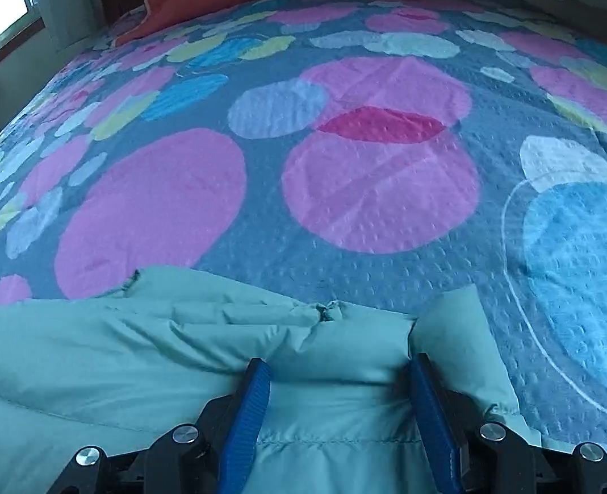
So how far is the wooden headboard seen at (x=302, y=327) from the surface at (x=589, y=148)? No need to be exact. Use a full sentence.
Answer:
There isn't a wooden headboard in this view.
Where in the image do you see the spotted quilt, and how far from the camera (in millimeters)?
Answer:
(x=381, y=182), 190 mm
